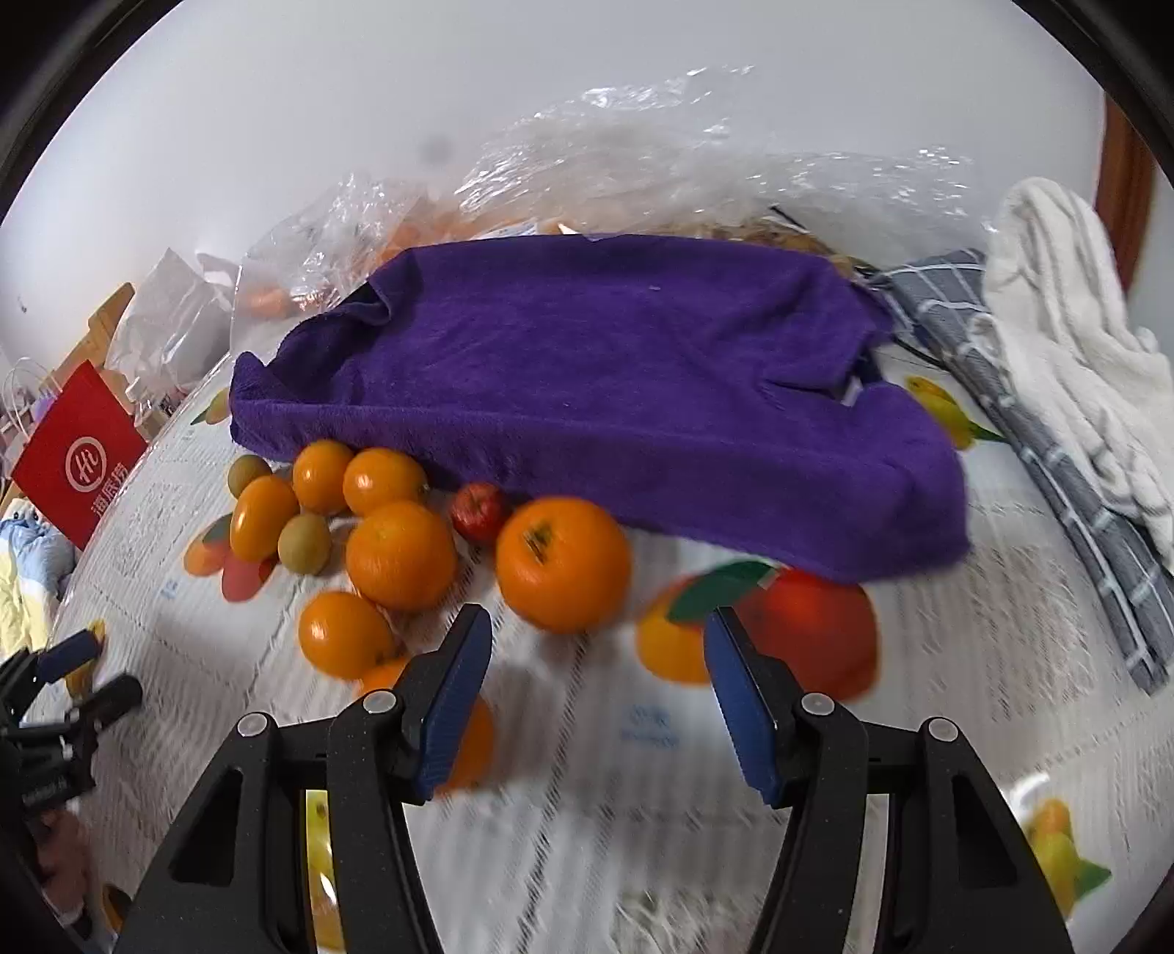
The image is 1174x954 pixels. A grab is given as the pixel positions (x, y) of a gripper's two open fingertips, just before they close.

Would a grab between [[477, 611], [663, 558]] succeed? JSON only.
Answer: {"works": true}

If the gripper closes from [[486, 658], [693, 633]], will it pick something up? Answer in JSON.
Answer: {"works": false, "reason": "slips"}

